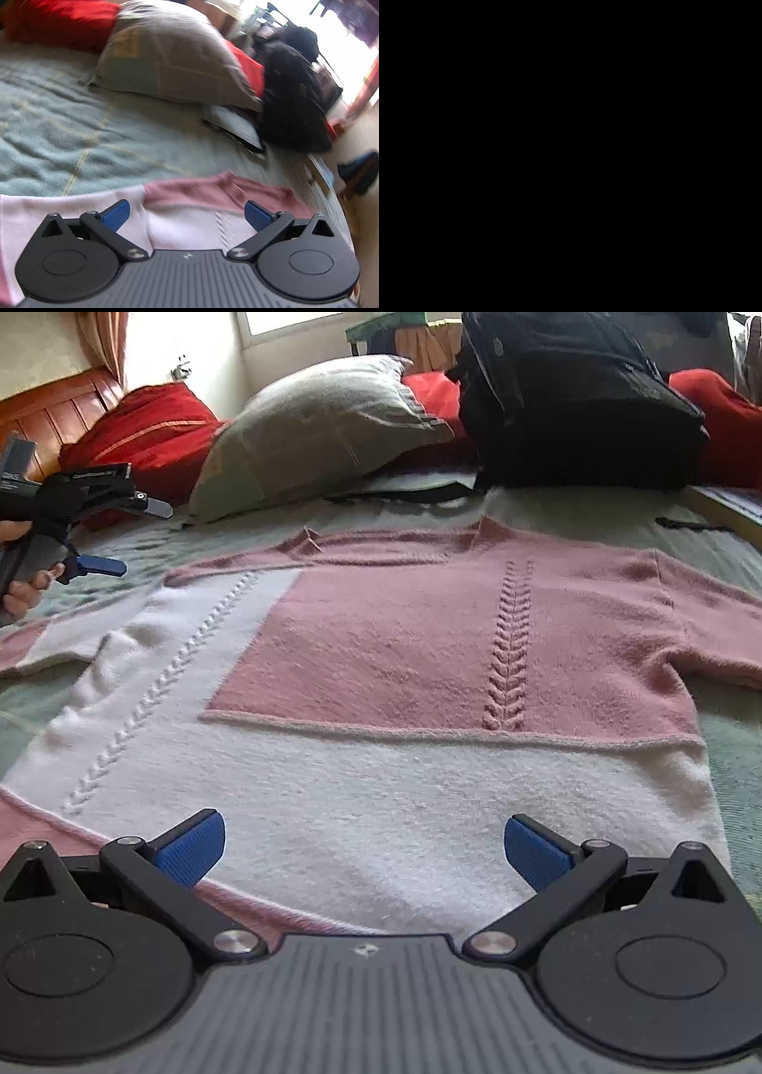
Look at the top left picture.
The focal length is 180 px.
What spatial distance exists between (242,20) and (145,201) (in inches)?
86.29

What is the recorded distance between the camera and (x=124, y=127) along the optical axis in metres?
0.280

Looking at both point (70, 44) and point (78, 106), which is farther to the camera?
point (70, 44)

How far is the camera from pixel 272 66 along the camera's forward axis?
0.481m

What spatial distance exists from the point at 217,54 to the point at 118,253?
1.548 ft

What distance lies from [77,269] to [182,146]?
0.282 metres

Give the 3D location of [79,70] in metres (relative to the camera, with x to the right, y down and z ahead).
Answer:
(-0.252, -0.208, 0.317)

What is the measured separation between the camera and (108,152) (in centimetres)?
23.3

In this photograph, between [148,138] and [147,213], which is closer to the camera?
[147,213]

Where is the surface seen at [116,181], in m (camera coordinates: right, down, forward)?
(-0.091, 0.028, 0.213)

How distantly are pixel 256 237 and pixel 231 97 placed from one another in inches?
16.60

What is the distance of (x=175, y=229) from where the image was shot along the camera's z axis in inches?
7.86

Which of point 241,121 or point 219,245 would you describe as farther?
point 241,121

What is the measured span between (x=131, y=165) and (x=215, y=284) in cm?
21.7

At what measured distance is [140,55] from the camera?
327mm

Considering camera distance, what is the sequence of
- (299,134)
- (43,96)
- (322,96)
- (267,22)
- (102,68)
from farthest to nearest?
(267,22) → (322,96) → (299,134) → (102,68) → (43,96)

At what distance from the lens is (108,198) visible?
0.186 meters

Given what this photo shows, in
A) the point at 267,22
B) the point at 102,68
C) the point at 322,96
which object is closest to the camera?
the point at 102,68

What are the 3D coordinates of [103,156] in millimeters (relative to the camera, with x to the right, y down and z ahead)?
(-117, -6, 225)

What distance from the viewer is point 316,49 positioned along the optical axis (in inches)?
41.87

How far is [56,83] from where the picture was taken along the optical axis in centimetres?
25.9

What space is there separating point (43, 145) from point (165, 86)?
278mm

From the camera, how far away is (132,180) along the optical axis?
0.742 ft
